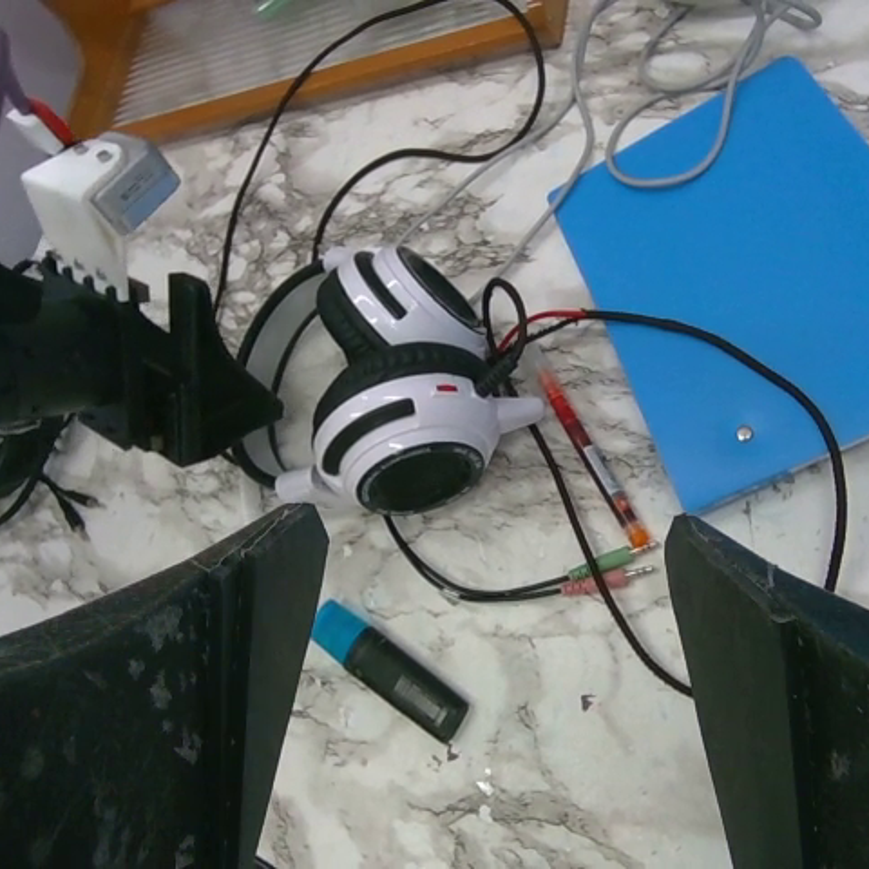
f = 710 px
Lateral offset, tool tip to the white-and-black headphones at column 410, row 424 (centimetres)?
Left 4.1 centimetres
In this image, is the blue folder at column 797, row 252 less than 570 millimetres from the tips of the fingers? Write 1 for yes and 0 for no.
1
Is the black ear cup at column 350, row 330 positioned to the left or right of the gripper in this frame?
Left
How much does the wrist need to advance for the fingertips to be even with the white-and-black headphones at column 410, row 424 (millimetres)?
About 140 millimetres
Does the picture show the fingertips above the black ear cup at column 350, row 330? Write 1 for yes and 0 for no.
0
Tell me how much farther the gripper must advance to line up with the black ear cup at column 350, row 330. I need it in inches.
About 7.6 inches
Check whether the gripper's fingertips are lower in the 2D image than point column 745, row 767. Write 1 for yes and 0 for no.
0
